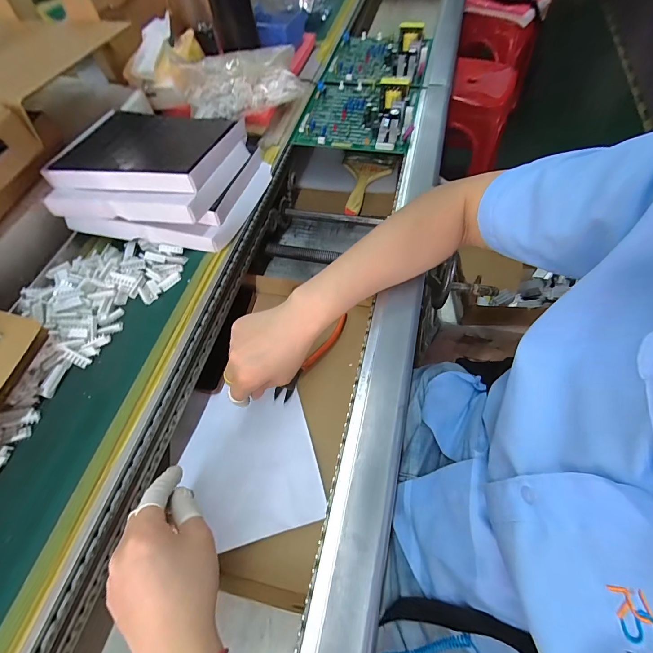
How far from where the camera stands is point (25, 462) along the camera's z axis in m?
0.307

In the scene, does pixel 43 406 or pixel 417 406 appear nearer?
pixel 43 406

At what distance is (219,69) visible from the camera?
498mm

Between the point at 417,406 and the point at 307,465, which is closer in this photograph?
the point at 307,465

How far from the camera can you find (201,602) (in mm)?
219

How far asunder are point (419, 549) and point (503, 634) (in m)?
0.098

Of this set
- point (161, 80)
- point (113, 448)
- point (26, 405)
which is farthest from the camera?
point (161, 80)

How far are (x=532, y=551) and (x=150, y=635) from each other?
25.8 centimetres

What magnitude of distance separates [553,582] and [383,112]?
0.604m

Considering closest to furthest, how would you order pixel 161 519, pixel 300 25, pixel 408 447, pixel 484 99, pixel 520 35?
1. pixel 161 519
2. pixel 408 447
3. pixel 300 25
4. pixel 484 99
5. pixel 520 35

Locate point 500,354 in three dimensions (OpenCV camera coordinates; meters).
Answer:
(0.364, 0.058, 0.689)

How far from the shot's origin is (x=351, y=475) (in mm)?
276

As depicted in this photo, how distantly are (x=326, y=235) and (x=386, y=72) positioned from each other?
36.0cm

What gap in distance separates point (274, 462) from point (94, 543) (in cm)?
17.5

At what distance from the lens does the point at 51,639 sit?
0.251m

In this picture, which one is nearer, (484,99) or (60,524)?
(60,524)

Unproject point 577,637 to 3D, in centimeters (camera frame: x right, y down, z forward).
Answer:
(14.0, 17.3, 18.3)

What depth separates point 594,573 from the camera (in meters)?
0.187

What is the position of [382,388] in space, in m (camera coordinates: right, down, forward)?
(0.053, 0.058, 0.307)

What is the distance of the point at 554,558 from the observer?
0.207 meters

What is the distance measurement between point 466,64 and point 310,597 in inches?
61.13

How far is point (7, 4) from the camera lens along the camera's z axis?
488mm

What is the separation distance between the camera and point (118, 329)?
0.371 meters
